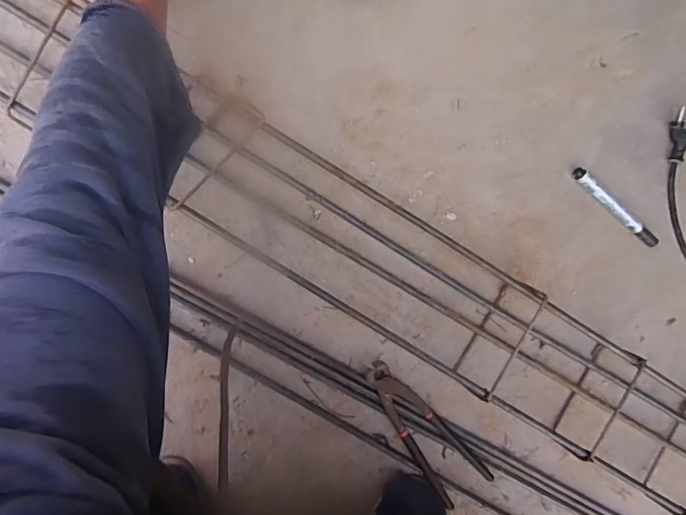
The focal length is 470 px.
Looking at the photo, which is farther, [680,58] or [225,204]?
[680,58]

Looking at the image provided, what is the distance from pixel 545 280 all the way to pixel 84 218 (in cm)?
53.5

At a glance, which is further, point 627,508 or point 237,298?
point 627,508

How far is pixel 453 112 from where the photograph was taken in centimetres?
57.2

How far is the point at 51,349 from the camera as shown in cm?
21.4

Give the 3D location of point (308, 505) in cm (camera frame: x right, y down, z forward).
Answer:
(-4.6, 32.9, 61.2)

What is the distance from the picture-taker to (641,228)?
1.990 feet

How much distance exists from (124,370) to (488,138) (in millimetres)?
496

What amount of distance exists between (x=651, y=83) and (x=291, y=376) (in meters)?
0.581

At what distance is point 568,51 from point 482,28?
0.385 ft

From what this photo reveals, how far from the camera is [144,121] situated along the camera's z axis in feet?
1.045

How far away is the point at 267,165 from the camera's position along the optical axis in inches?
21.22

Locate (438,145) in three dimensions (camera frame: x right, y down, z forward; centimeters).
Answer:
(11.5, -13.5, 57.6)

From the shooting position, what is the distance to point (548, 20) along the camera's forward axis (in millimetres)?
586

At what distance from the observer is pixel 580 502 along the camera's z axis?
2.165ft

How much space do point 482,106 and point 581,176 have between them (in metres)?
0.152

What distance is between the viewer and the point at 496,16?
0.571m

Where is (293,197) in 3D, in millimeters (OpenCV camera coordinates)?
(-60, -71, 554)

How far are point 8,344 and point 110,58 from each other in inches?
8.32

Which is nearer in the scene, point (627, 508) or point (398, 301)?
point (398, 301)

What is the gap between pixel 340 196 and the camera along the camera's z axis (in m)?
0.558
